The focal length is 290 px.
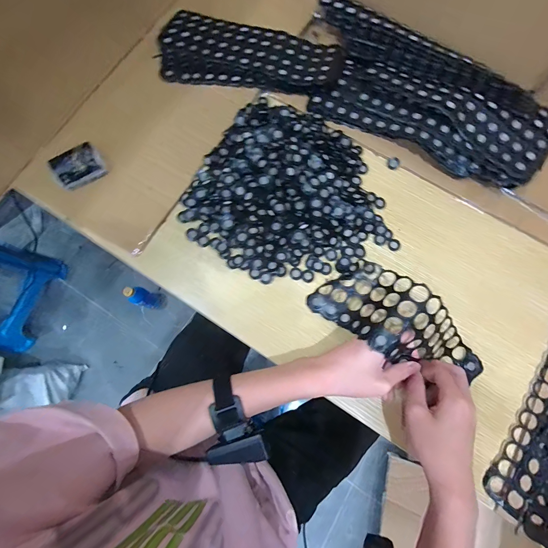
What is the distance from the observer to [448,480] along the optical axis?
0.287m

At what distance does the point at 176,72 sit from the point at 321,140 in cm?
27.9

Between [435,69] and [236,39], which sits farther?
[236,39]

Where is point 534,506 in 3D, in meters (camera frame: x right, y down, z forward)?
(0.312, 0.280, 0.345)

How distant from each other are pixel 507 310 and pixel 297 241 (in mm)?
318

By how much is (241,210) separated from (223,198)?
0.034m

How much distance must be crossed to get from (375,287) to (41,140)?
1.776 ft

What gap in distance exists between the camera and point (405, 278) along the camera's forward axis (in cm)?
34.6

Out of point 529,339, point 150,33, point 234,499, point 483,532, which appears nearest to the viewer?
point 234,499

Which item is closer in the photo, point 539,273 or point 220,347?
point 539,273

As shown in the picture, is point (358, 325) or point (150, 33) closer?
point (358, 325)

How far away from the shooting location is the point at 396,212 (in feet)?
1.473

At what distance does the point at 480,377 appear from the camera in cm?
39.2

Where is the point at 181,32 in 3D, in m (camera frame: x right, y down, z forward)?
(-0.160, -0.419, 0.500)

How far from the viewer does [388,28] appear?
0.461 metres

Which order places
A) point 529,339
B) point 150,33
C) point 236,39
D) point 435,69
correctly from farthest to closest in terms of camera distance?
point 150,33 > point 236,39 > point 435,69 > point 529,339

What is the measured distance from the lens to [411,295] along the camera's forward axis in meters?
0.331

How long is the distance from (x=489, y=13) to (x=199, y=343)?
85.8cm

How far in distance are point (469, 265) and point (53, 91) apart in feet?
2.107

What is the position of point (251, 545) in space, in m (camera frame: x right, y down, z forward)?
(-0.025, 0.303, 0.321)

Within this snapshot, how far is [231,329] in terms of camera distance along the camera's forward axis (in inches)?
15.58

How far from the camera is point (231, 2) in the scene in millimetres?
649

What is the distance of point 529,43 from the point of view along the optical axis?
0.553 metres
